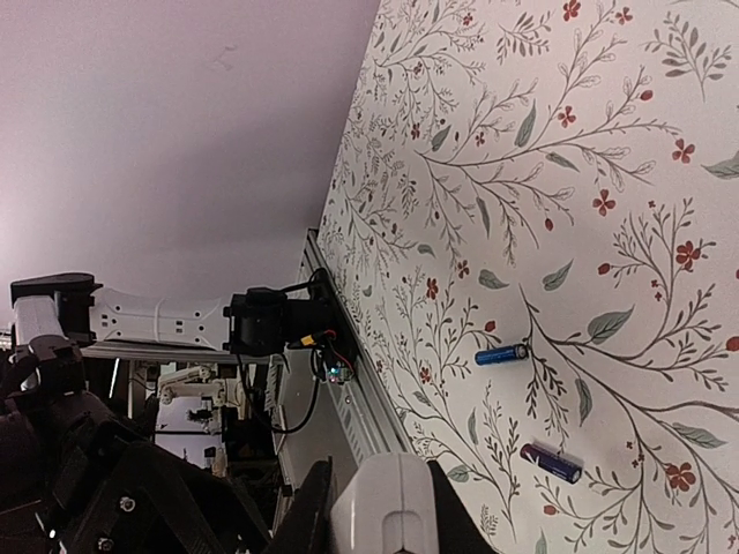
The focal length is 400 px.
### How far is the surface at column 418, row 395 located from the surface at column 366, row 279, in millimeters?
168

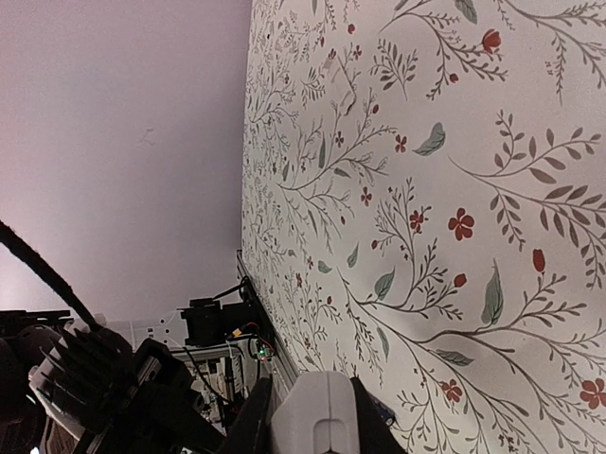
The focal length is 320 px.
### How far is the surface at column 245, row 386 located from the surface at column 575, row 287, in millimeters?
955

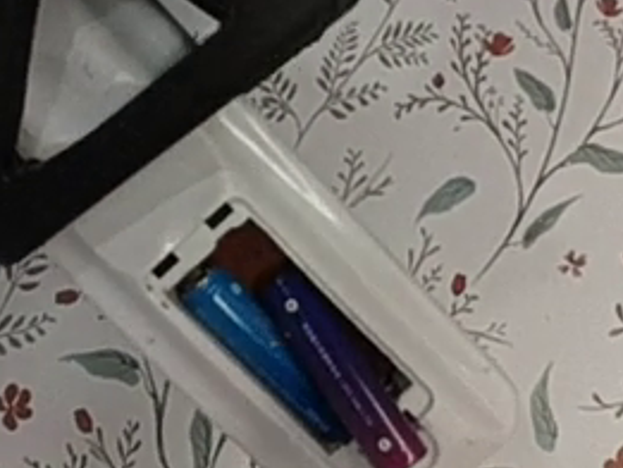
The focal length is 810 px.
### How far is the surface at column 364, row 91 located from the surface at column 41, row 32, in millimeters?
208

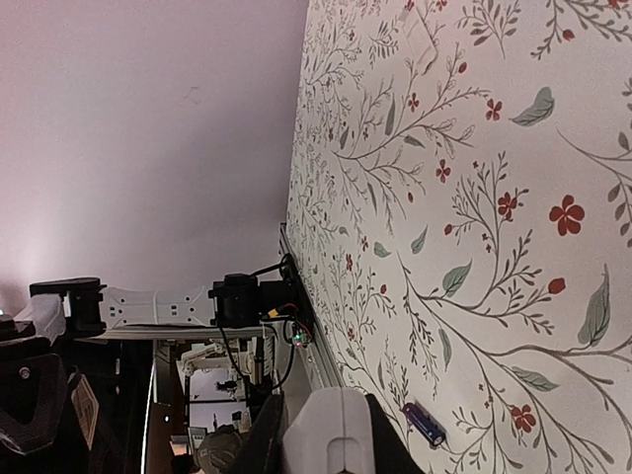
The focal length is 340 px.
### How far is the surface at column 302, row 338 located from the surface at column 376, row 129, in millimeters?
340

